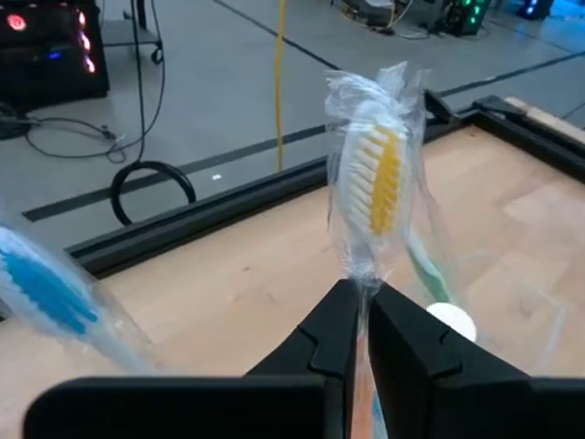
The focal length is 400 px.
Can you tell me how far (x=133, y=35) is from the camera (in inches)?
96.73

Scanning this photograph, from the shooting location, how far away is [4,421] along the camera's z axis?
200mm

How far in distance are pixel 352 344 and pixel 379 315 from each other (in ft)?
0.059

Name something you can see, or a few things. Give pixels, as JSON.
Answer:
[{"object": "wrapped blue-bristled toothbrush", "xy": [33, 281]}]

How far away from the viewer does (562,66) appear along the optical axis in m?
3.764

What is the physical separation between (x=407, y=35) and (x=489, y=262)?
4.021 m

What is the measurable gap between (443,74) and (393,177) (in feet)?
11.274

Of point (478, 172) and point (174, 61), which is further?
point (174, 61)

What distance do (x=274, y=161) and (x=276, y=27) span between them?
2.096 meters

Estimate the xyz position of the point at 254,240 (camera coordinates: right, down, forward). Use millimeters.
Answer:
(-29, 17, 313)

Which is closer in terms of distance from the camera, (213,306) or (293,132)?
(213,306)

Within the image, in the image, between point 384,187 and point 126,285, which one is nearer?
point 384,187

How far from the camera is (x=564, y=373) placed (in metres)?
0.252

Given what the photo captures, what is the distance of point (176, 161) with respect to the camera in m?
1.793

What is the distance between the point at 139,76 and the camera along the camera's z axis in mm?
2355

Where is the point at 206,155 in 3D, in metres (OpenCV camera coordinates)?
(-0.391, -0.293, 1.851)

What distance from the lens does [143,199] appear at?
5.112 feet

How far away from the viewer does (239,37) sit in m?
3.101
